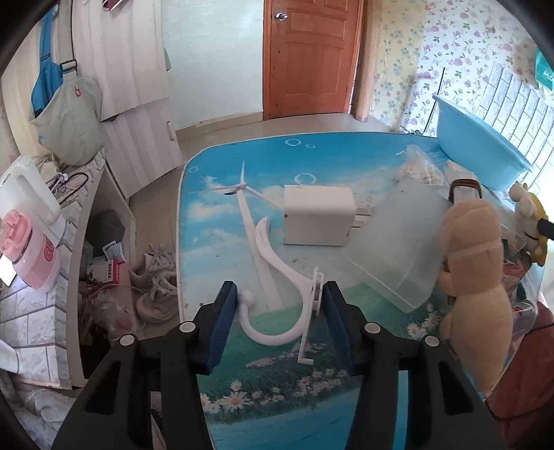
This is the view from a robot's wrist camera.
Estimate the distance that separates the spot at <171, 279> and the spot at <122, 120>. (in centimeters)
Roughly 62.9 cm.
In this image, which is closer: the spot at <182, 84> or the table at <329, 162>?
The table at <329, 162>.
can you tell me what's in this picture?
it's a room with a blue table printed with a wind turbine and flowers, holding a white box, a clear plastic container and a tan stuffed toy, with a reddish-brown door in the back.
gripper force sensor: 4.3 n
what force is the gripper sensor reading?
it's reading 4.3 n.
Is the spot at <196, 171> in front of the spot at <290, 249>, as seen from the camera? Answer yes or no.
No.
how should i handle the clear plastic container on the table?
hold it gently by its sides so the thin plastic doesn't bend or crack.
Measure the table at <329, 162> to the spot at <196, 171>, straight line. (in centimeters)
Roughly 14.6 cm.
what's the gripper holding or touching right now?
its black fingers are at a white curved hook-like piece.
